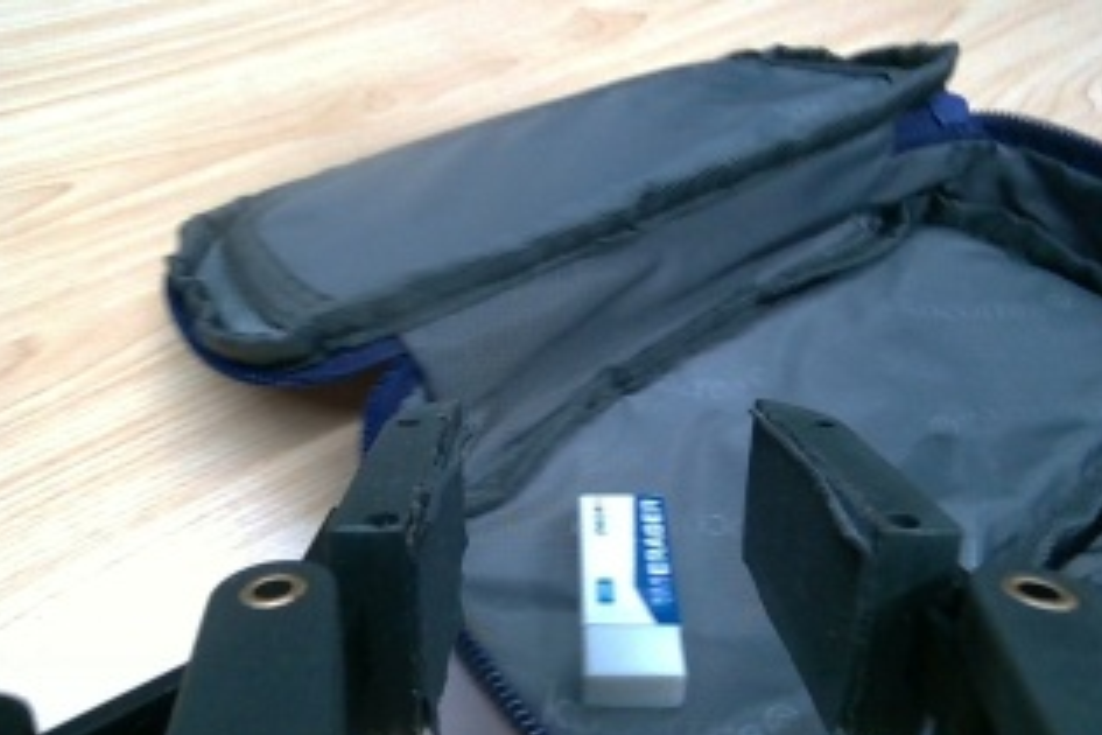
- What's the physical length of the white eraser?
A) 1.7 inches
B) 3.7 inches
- A
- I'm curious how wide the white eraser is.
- 0.7 inches
